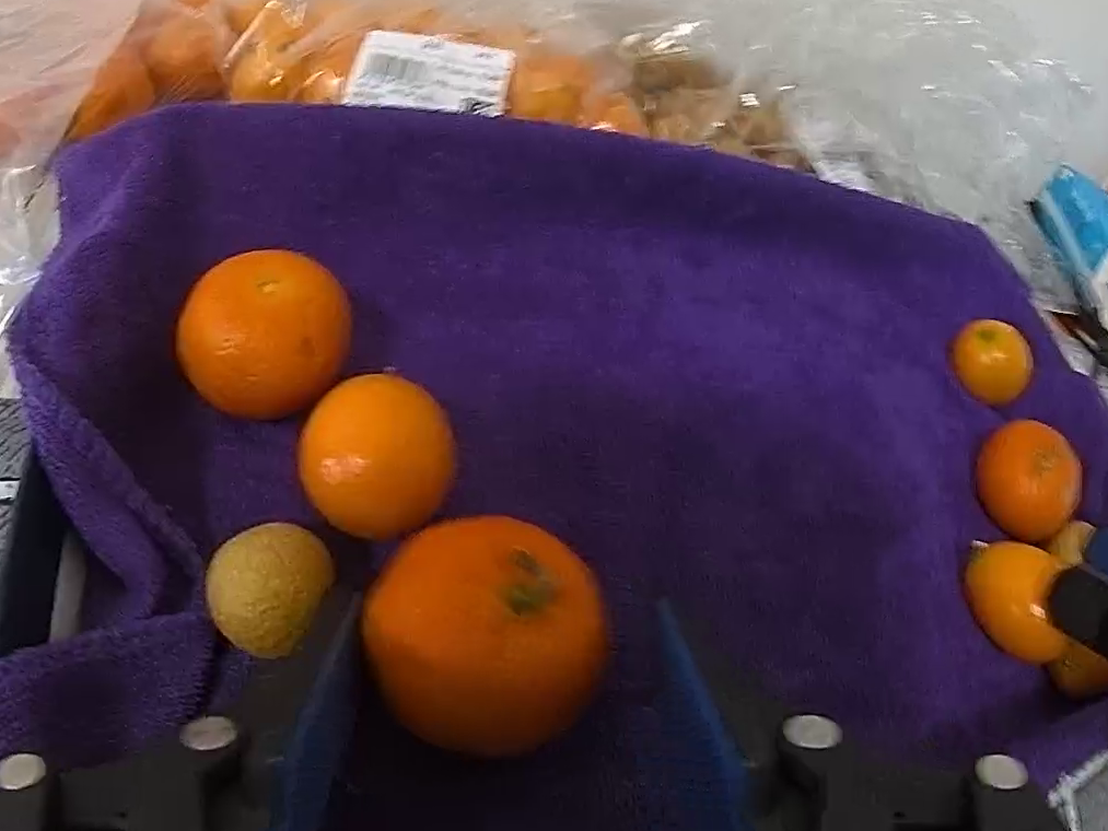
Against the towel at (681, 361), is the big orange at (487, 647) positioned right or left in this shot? left
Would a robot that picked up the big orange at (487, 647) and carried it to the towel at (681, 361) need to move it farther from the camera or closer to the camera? farther
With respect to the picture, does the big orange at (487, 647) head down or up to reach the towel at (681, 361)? up
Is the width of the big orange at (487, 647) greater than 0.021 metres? Yes
